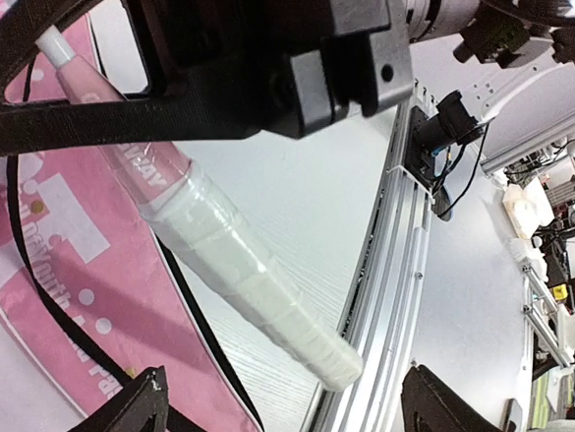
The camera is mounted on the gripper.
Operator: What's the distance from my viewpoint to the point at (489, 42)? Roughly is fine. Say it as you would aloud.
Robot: Thirteen centimetres
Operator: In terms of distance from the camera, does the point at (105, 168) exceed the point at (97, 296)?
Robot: Yes
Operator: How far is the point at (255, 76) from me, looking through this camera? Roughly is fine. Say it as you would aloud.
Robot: Seven centimetres
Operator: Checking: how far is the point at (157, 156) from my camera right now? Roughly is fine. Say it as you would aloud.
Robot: Eight centimetres
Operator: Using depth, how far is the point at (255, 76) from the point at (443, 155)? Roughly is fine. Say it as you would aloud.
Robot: Sixty-four centimetres
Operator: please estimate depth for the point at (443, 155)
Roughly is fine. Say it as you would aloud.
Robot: Sixty-two centimetres
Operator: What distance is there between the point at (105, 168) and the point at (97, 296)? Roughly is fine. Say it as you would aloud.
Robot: Eleven centimetres
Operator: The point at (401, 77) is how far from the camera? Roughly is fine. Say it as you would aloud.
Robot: Six centimetres
